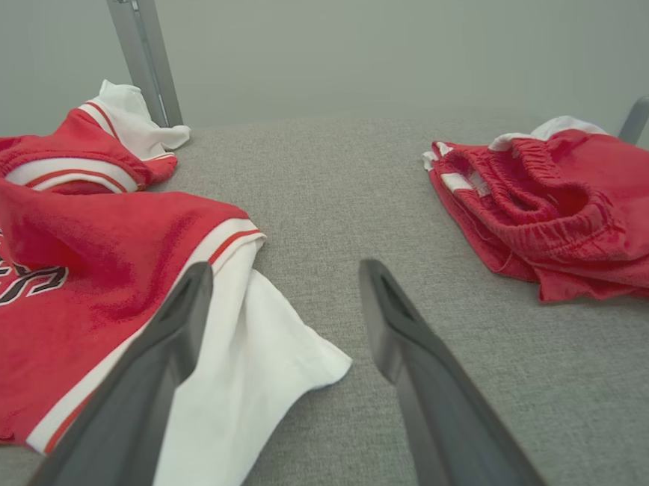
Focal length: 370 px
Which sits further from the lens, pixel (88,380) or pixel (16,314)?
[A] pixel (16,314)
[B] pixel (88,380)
A
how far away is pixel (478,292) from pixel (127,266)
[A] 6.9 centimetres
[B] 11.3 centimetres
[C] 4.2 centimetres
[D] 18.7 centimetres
D
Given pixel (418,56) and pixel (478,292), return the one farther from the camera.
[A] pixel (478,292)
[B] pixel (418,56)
B
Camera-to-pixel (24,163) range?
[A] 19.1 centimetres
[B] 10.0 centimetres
A
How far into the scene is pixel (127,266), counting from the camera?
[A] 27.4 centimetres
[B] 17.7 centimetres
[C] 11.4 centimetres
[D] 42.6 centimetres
B
